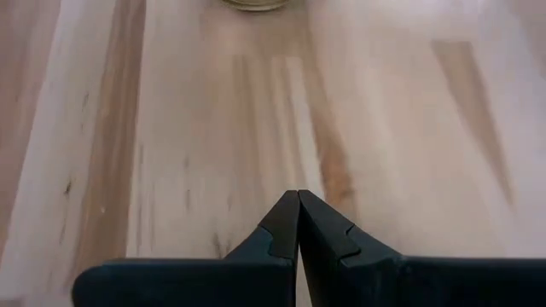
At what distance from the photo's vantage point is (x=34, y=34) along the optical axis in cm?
14.2

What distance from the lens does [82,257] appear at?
0.110 meters

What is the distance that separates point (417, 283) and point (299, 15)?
0.578ft

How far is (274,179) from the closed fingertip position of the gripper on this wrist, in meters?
0.028

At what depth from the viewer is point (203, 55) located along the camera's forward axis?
154 mm

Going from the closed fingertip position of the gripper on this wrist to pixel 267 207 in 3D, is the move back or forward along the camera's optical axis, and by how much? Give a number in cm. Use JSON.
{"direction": "forward", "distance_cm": 1.9}

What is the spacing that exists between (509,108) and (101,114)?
0.783 feet

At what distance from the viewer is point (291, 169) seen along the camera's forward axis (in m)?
0.137

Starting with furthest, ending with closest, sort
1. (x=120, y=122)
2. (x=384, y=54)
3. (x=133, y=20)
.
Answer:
(x=384, y=54)
(x=133, y=20)
(x=120, y=122)

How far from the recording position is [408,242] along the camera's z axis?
0.133m

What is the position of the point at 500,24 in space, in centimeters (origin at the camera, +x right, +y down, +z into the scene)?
(16.9, -9.9, 20.5)

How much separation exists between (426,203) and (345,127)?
57 mm

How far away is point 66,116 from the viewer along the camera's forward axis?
0.129 metres

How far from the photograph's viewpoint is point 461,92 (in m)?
0.174

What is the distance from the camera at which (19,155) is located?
0.120 metres

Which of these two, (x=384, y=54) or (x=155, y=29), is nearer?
(x=155, y=29)

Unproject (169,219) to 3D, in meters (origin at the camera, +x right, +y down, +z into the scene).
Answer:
(-0.046, 0.028, 0.120)

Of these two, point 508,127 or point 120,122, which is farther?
point 508,127

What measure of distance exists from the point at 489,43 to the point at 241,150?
195 millimetres

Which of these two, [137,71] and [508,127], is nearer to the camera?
[137,71]

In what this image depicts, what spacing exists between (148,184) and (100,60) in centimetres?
7.4

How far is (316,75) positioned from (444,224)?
0.105m

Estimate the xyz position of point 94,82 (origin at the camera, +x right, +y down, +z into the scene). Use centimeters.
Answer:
(-9.1, -3.7, 13.8)

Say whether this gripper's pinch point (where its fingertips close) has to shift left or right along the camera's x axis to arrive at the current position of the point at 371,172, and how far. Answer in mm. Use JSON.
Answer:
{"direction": "right", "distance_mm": 40}

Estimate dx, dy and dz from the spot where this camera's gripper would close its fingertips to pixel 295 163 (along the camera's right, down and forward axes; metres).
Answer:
(0.000, -0.015, 0.029)

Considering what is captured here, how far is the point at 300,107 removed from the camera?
151mm

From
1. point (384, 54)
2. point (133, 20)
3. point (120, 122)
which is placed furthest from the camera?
point (384, 54)
